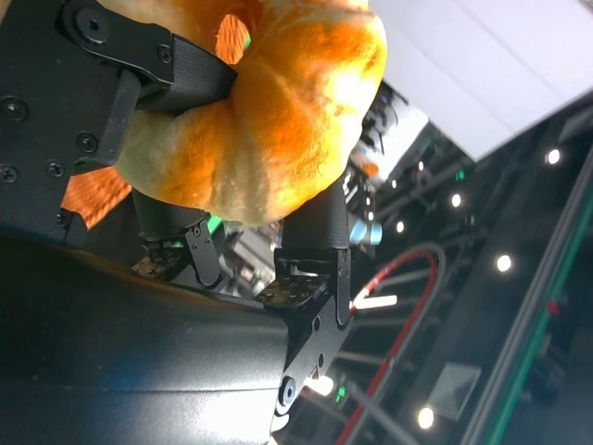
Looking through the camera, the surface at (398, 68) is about 2.570 m away.
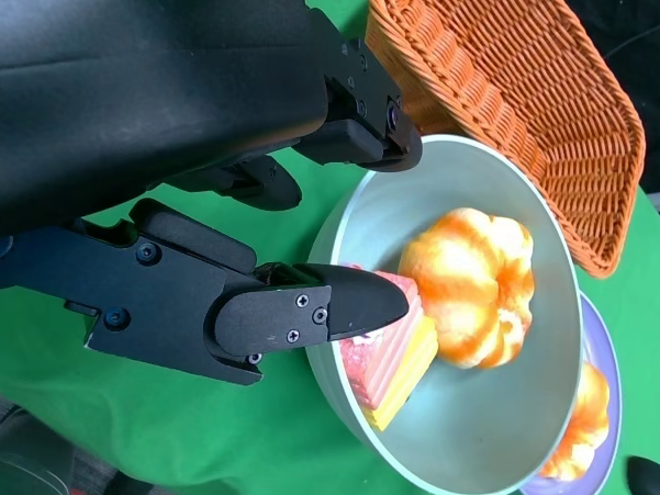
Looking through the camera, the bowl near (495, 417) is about 0.275 m away.
